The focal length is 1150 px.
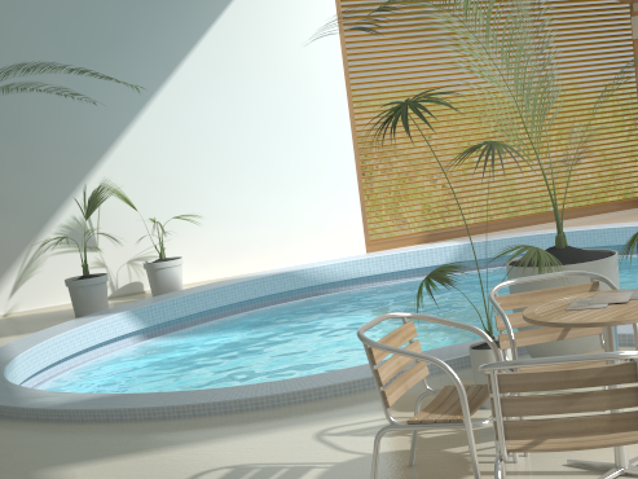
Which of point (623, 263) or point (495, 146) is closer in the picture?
point (495, 146)

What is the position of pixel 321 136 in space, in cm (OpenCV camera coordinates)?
(4, -117, 1323)

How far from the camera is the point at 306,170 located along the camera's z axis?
1319cm

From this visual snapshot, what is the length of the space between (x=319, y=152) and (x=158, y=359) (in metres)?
4.00

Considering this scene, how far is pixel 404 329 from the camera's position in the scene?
16.4 feet

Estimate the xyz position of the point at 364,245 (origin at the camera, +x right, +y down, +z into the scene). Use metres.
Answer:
(0.53, 0.07, 13.47)

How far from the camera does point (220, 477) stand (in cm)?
544

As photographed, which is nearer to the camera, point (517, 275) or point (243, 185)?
point (517, 275)

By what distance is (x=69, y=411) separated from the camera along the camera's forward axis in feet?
23.0

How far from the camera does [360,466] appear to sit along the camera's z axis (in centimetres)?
529

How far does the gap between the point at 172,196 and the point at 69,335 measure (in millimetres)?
2961

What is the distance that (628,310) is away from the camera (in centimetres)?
444

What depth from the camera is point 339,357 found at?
9098 mm

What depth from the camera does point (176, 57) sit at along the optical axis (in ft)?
41.5

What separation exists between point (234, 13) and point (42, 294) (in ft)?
12.0

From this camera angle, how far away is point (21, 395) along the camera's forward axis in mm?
7595

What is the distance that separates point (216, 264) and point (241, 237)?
0.41 meters

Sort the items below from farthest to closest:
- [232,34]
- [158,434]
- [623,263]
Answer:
[232,34] > [623,263] > [158,434]

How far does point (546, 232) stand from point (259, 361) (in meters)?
4.76

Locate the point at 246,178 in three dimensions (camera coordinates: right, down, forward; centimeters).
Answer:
(-79, -68, 1296)

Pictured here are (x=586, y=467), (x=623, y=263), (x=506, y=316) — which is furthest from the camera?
(x=623, y=263)

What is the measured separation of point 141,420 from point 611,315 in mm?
3328

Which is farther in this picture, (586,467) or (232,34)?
(232,34)
